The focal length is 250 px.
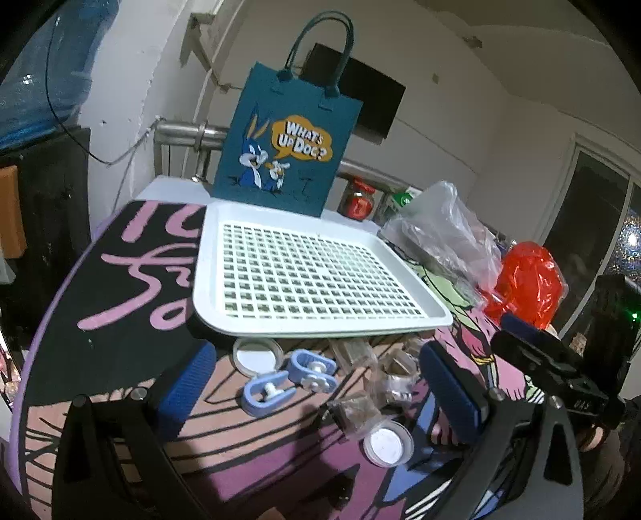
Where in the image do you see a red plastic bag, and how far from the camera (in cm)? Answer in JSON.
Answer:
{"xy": [525, 280], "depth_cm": 39.7}

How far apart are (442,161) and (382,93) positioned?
37.00 inches

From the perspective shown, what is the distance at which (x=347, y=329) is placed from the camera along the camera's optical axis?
0.209m

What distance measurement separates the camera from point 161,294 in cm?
20.6

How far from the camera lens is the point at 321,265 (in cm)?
34.8

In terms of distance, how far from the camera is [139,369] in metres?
0.137

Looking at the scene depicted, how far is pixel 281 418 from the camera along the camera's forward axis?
155 mm

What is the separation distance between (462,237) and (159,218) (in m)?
0.615

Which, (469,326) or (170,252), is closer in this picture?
(170,252)

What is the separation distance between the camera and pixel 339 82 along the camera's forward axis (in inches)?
50.70

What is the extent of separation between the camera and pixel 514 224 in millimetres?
1798

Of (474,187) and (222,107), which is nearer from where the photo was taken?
(222,107)

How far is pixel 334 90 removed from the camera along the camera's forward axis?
16.61 inches

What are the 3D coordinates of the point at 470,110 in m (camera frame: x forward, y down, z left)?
(1.684, -1.569, -1.507)

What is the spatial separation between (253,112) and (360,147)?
1497mm

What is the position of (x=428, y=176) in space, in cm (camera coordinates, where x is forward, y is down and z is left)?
(201.0, -87.2, -102.9)

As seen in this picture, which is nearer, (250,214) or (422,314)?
(422,314)

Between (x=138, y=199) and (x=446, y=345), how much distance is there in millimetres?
563
